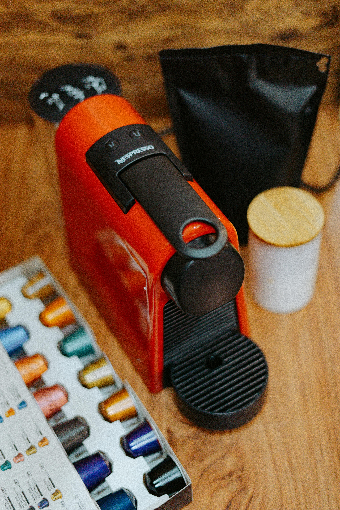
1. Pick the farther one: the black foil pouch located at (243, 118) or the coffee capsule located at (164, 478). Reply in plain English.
That would be the black foil pouch.
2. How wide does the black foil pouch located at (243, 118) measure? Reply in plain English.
I'd put it at 13.8 centimetres.
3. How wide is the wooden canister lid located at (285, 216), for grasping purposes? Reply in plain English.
About 7.2 centimetres, judging by the image.
